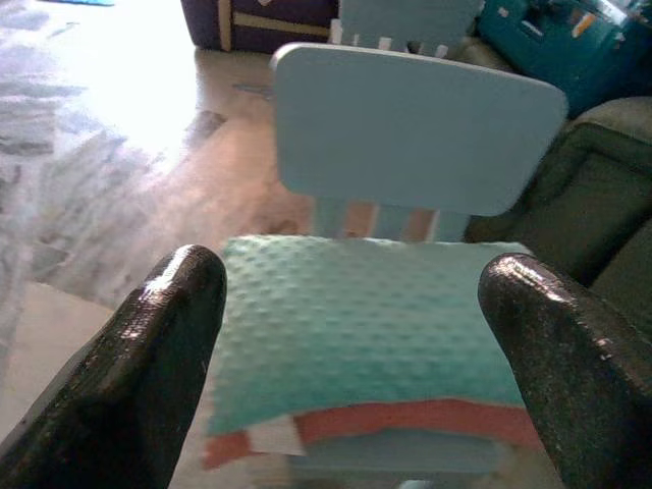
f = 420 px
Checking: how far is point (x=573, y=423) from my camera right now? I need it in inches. About 2.8 in
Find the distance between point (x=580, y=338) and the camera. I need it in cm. About 6.9 cm
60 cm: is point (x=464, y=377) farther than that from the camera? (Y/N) N
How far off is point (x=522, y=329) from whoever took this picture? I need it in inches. About 3.4 in
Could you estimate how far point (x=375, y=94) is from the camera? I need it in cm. About 49.6 cm
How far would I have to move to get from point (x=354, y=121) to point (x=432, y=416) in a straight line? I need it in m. About 0.357 m
